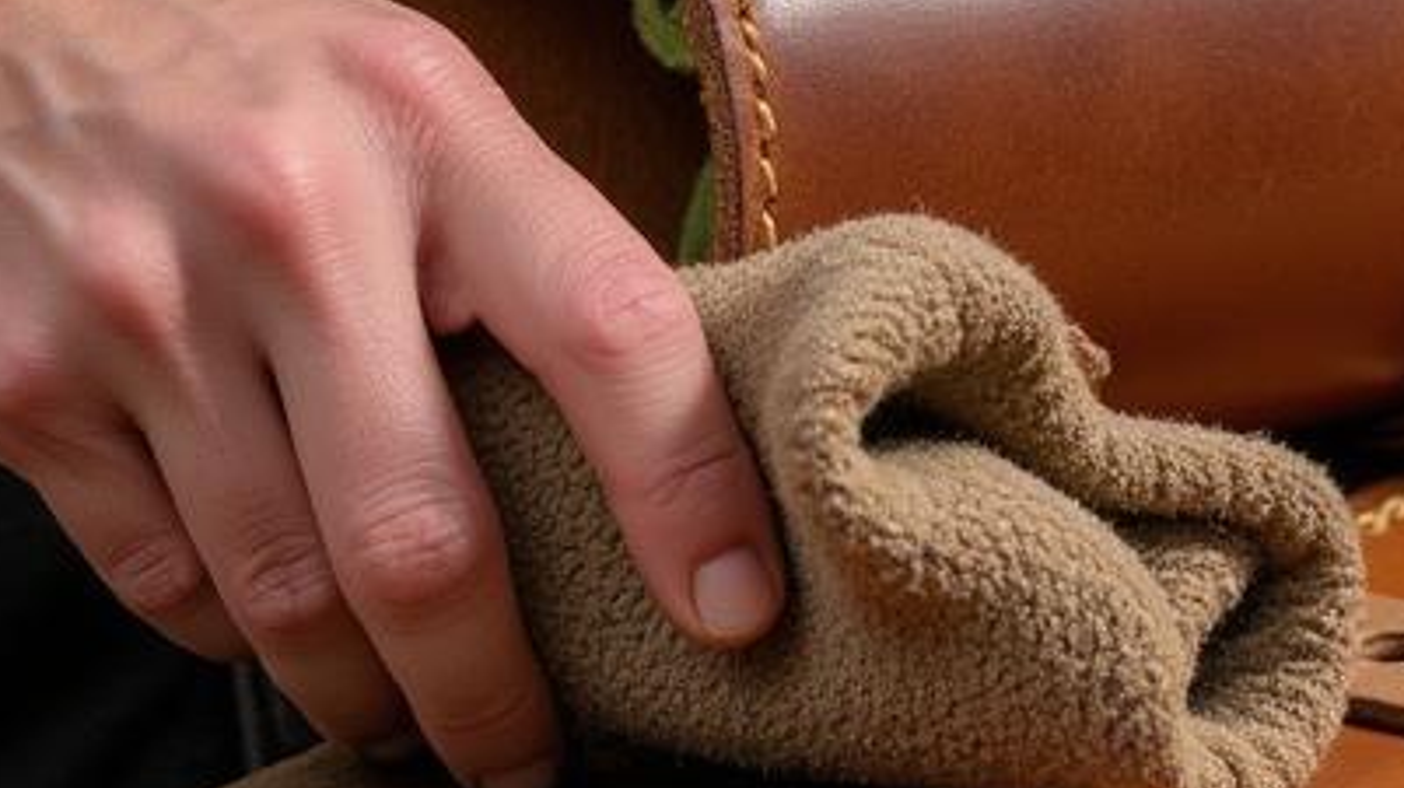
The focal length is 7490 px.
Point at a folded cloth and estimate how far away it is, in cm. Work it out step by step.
Position in the image: (950, 551)
Edge pixels: (467, 429), (1342, 649)
Span in the image = √((1342 - 467)² + (649 - 429)²) = 902 px
Real span ≈ 11.1 cm
Depth = focal length × real span / span in the image = 7490 × 11.1 / 902 = 92.2 cm
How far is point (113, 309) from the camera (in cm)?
92.0
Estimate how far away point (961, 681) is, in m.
0.911
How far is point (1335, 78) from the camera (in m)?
1.020
